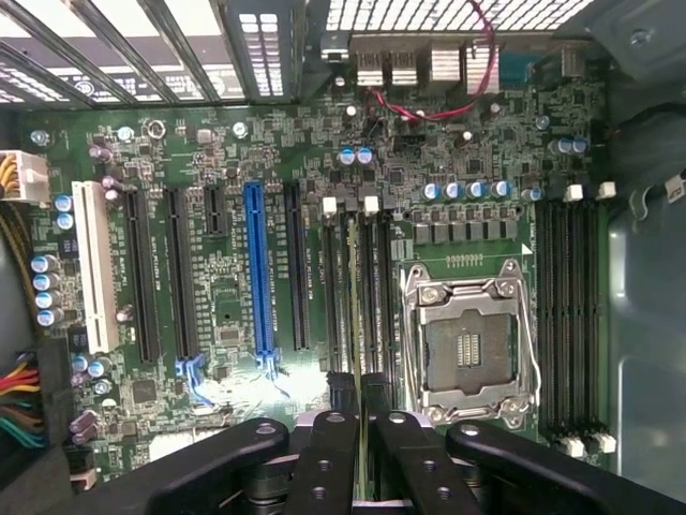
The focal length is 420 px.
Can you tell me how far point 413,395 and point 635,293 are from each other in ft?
0.464

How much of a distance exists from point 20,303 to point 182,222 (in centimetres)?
9.1

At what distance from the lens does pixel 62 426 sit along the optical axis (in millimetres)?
212

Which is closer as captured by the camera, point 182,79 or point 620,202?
point 182,79

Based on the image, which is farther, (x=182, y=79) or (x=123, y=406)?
(x=123, y=406)

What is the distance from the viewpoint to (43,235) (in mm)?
216

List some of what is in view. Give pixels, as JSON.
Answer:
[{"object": "ram", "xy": [356, 323]}]

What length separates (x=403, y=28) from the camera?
191mm

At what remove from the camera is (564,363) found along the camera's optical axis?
9.88 inches

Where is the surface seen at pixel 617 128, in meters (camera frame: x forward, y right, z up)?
(0.238, 0.157, 0.076)

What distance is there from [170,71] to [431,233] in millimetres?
152

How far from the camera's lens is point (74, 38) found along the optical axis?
0.144 meters

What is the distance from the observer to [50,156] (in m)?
0.215

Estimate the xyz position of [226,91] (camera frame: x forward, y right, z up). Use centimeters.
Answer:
(20.4, -5.6, 8.3)

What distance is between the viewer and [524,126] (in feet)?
0.794

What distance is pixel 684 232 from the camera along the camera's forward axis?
0.207 meters

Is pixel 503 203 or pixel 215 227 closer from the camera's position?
pixel 215 227

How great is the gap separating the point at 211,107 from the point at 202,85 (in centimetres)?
2.8
